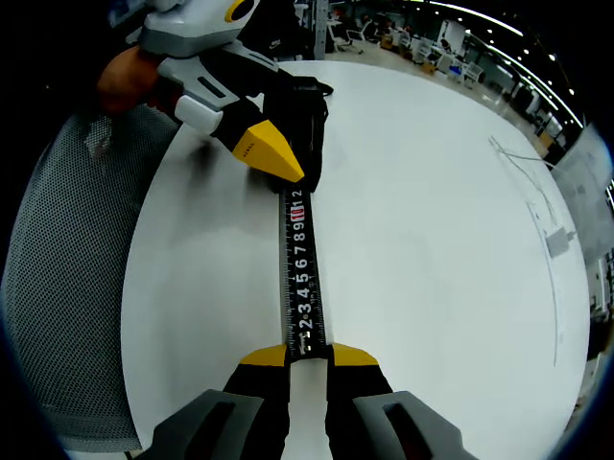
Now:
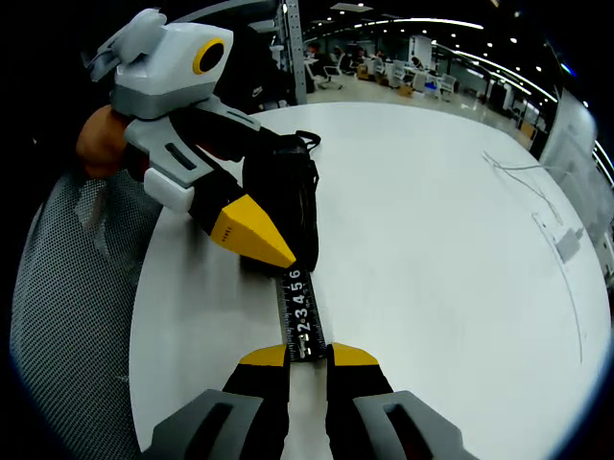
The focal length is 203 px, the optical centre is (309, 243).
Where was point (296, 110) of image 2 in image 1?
[313, 64]
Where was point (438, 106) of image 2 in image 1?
[459, 90]
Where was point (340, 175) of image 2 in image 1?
[347, 123]
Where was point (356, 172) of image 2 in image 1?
[363, 123]
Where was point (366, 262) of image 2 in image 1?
[362, 196]
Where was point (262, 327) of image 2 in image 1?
[259, 240]
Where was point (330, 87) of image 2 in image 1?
[350, 50]
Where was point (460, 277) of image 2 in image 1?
[448, 231]
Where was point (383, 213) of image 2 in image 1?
[383, 160]
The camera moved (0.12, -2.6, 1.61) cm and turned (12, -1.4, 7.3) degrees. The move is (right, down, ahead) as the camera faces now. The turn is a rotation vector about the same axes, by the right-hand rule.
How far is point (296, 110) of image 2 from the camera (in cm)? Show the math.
In image 1: (313, 64)
Lens distortion: too large to triangulate
Depth ~ 38.8 cm
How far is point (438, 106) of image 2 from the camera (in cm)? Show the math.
In image 1: (459, 90)
Lens distortion: too large to triangulate
Depth ~ 238.7 cm
